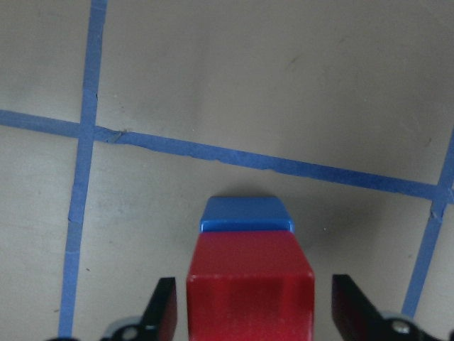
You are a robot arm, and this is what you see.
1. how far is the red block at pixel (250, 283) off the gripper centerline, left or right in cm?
0.3 cm to the left
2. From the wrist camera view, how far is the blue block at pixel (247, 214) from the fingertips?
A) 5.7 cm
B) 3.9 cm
B
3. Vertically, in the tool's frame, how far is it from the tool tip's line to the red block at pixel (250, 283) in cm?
1.7 cm up
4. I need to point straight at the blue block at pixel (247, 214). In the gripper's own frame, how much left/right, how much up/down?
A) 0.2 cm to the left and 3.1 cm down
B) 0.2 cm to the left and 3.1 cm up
B
